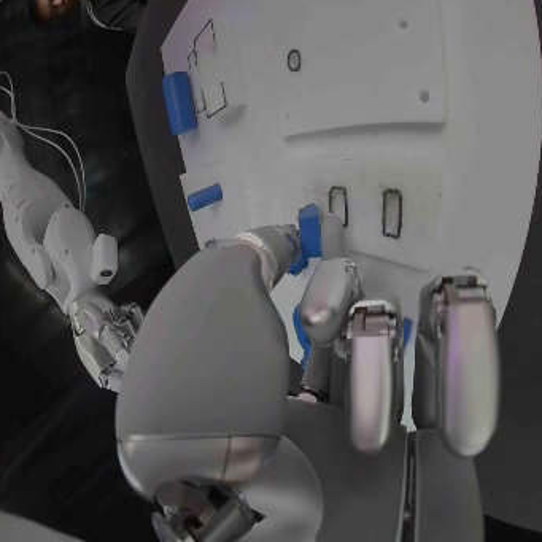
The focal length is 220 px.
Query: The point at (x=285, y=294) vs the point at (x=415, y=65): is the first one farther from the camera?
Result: yes
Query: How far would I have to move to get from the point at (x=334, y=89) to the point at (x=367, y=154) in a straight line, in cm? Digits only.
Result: 3.7
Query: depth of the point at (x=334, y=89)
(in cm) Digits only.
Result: 10.5
